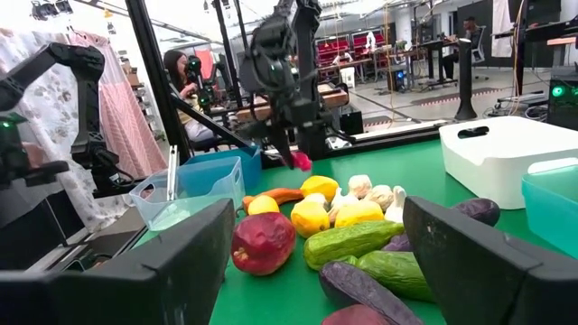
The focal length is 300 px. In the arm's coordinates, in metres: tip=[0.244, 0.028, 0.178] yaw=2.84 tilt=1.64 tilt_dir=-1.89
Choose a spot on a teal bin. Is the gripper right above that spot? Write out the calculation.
Teal bin: pixel (553, 228)
Spot straight below the gripper: below the image
Offset right in the image: about 0.250 m
Offset up in the image: about 0.191 m
Image right, in the arm's axes = (cos(yaw), sin(yaw)) = (cos(2.84), sin(2.84)) = (-0.955, 0.297)
Image up, in the arm's axes = (-sin(yaw), cos(yaw)) = (-0.297, -0.955)
Move = offset right * image right + offset up * image up = 0.250 * (-0.955, 0.297) + 0.191 * (-0.297, -0.955) = (-0.295, -0.108) m
Target = tip + move = (0.244, 0.028) + (-0.295, -0.108) = (-0.051, -0.080) m
Length of the move = sqrt((-0.295)^2 + (-0.108)^2) = 0.314 m
Lined up (within 0.02 m)? 0.314 >= 0.02, so no
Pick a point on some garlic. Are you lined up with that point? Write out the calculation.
Garlic: pixel (380, 194)
Spot straight below the gripper: below the image
Offset right in the image: about 0.105 m
Offset up in the image: about 0.342 m
Image right, in the arm's axes = (cos(yaw), sin(yaw)) = (cos(2.84), sin(2.84)) = (-0.955, 0.297)
Image up, in the arm's axes = (-sin(yaw), cos(yaw)) = (-0.297, -0.955)
Move = offset right * image right + offset up * image up = 0.105 * (-0.955, 0.297) + 0.342 * (-0.297, -0.955) = (-0.202, -0.295) m
Target = tip + move = (0.244, 0.028) + (-0.202, -0.295) = (0.042, -0.267) m
Length of the move = sqrt((-0.202)^2 + (-0.295)^2) = 0.358 m
Lined up (within 0.02 m)? 0.358 >= 0.02, so no
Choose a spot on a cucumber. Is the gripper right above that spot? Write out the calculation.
Cucumber: pixel (359, 238)
Spot straight below the gripper: below the image
Offset right in the image: about 0.045 m
Offset up in the image: about 0.218 m
Image right, in the arm's axes = (cos(yaw), sin(yaw)) = (cos(2.84), sin(2.84)) = (-0.955, 0.297)
Image up, in the arm's axes = (-sin(yaw), cos(yaw)) = (-0.297, -0.955)
Move = offset right * image right + offset up * image up = 0.045 * (-0.955, 0.297) + 0.218 * (-0.297, -0.955) = (-0.108, -0.195) m
Target = tip + move = (0.244, 0.028) + (-0.108, -0.195) = (0.136, -0.167) m
Length of the move = sqrt((-0.108)^2 + (-0.195)^2) = 0.223 m
Lined up (within 0.02 m)? 0.223 >= 0.02, so no
